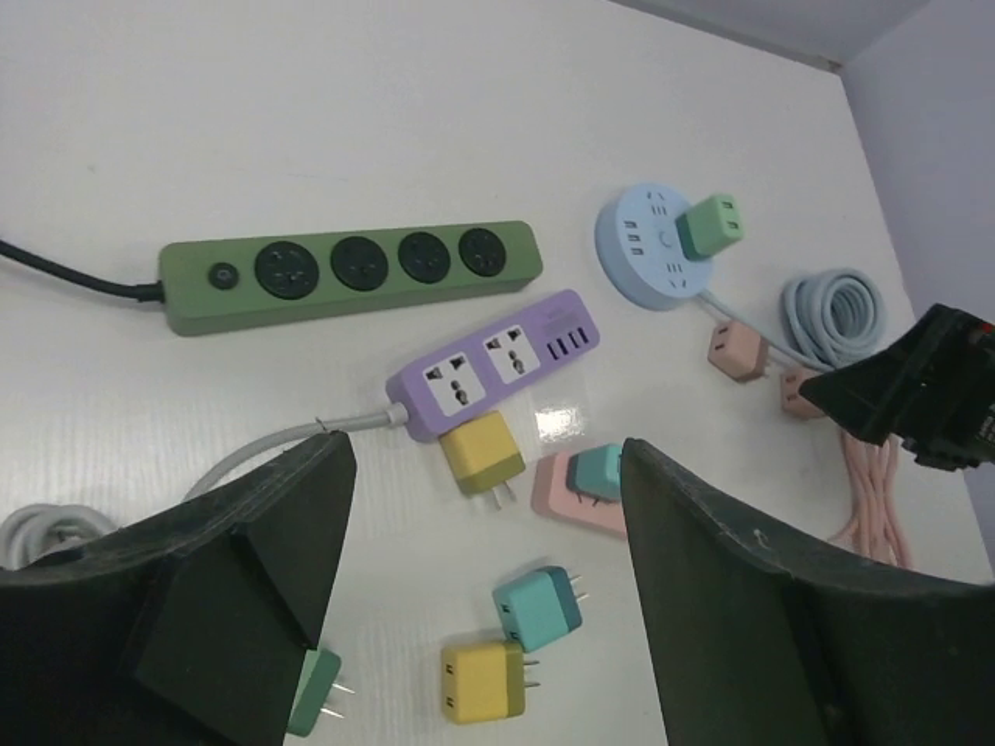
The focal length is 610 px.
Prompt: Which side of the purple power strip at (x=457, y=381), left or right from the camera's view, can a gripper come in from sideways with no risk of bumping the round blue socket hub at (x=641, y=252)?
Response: left

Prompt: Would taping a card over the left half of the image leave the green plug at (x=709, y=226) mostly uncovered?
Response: yes

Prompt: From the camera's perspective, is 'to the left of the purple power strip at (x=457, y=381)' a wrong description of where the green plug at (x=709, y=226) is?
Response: yes

